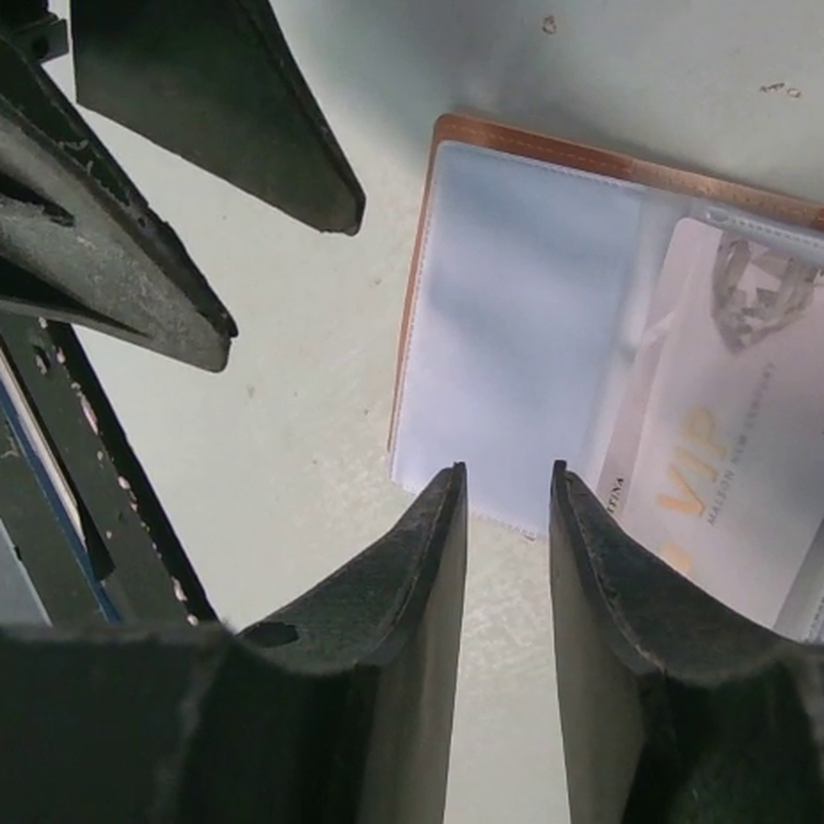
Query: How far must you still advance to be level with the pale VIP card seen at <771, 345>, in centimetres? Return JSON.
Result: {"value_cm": 2.0}
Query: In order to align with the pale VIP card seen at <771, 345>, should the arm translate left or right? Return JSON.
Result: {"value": "right"}
